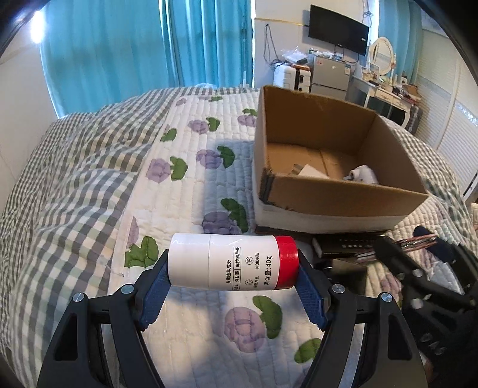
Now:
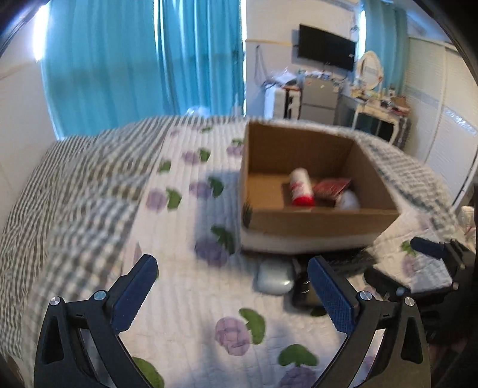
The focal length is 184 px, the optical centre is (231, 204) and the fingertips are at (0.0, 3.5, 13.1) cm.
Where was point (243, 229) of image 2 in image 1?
[258, 203]
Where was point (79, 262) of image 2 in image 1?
[66, 242]
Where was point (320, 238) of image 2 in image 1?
[343, 218]
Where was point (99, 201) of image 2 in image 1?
[94, 173]
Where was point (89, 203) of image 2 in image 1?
[83, 176]
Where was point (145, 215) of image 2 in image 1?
[144, 186]
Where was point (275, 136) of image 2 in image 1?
[294, 103]
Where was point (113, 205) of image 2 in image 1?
[109, 177]
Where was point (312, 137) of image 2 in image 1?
[333, 108]
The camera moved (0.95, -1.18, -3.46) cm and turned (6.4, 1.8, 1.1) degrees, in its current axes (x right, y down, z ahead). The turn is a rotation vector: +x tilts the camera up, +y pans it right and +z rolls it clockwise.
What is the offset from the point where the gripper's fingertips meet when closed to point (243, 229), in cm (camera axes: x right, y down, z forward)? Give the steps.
In image 1: (258, 203)
Lens distortion: too large to triangulate
Estimated depth ≈ 19.5 cm
Right of the camera = (x - centre x) * depth / focal length = (243 - 231) * 19.5 / 184 = 1.3 cm
Down from the camera = (y - centre y) * depth / focal length = (229 - 204) * 19.5 / 184 = 2.6 cm
From the fingertips = (right, down, depth) - fingertips = (1.3, 2.6, 19.5) - (0.0, 3.5, 13.1) = (1.3, -0.9, 6.4) cm
Between the fingers? no
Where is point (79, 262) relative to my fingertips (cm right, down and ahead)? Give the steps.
In image 1: (66, 242)
Lens distortion: too large to triangulate
Estimated depth ≈ 13.3 cm
Right of the camera ≈ -15.6 cm
Down from the camera ≈ 5.9 cm
From the fingertips = (right, down, depth) - fingertips = (-15.6, 5.9, 13.3) - (0.0, 3.5, 13.1) = (-15.6, 2.4, 0.2) cm
Between the fingers? no
